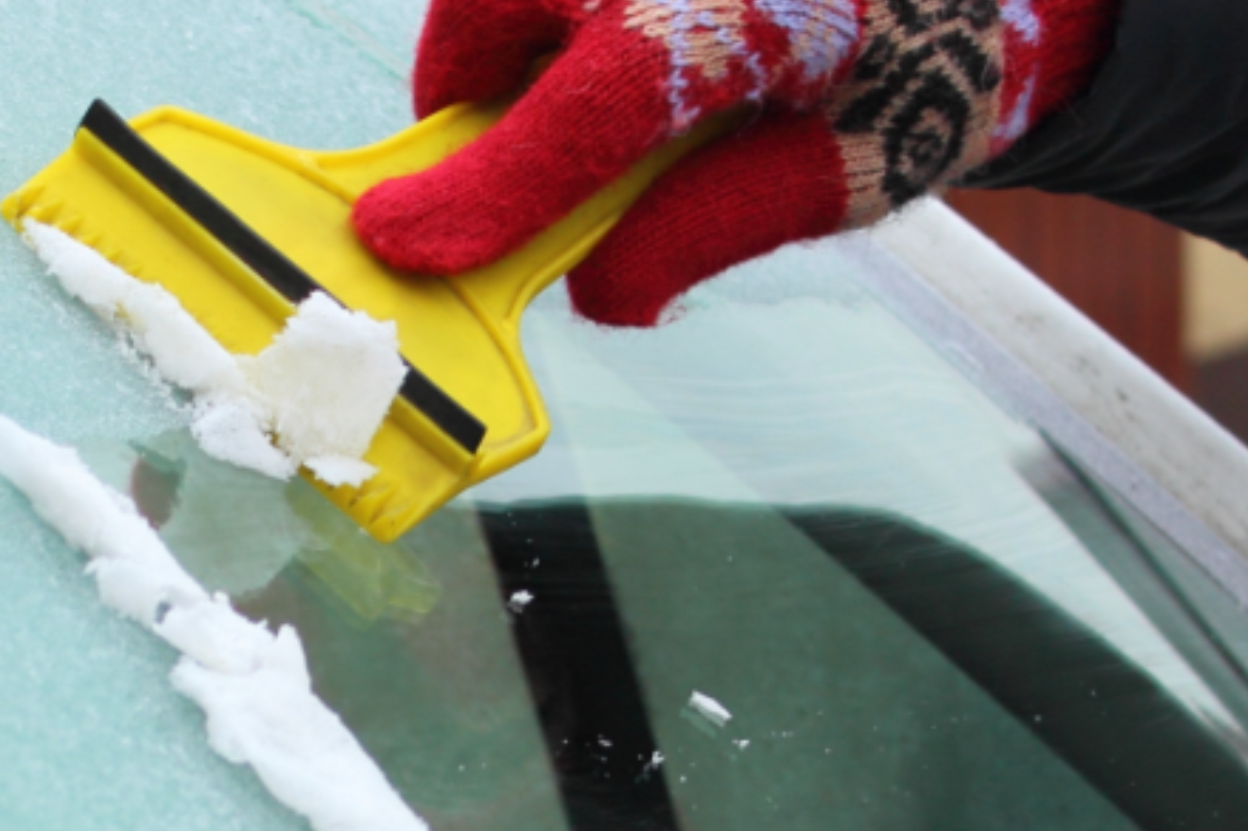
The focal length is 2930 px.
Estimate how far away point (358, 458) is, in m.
0.551
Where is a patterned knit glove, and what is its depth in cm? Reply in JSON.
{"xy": [764, 18], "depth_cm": 58.2}
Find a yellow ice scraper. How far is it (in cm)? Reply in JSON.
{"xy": [302, 248], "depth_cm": 57.6}
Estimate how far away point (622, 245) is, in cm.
61.3
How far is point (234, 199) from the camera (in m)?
0.576
